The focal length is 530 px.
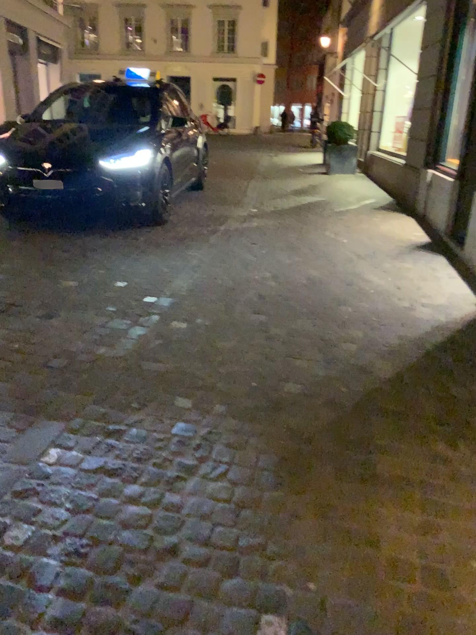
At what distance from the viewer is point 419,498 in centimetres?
198

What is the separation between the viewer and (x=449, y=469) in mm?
2148

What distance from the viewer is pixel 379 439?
7.65ft

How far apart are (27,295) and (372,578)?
3.12m

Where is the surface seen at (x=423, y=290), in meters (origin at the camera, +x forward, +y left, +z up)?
(4.28, -1.52, 0.17)

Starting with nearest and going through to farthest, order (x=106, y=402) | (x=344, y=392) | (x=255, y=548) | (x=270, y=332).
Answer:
1. (x=255, y=548)
2. (x=106, y=402)
3. (x=344, y=392)
4. (x=270, y=332)

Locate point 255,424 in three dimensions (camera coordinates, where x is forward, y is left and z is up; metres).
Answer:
(2.44, -0.09, -0.53)

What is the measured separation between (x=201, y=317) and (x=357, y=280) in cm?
158

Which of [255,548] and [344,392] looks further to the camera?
[344,392]

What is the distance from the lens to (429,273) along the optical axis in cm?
473

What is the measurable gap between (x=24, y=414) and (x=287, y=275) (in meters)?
2.70

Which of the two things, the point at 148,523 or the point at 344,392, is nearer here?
the point at 148,523

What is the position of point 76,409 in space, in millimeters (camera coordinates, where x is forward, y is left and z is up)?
(2488, 758, -467)

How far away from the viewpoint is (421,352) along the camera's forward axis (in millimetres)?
3184

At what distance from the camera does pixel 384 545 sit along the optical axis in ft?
5.76

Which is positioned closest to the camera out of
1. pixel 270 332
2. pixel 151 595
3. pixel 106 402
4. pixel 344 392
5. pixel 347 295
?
pixel 151 595

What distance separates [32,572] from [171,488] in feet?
1.83

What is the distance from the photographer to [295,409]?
2.57 m

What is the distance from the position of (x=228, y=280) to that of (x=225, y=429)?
2158mm

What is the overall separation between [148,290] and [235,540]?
8.41 feet

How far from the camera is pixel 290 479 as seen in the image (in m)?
2.08

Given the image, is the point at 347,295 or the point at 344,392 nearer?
the point at 344,392

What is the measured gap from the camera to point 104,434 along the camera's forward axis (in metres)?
2.31
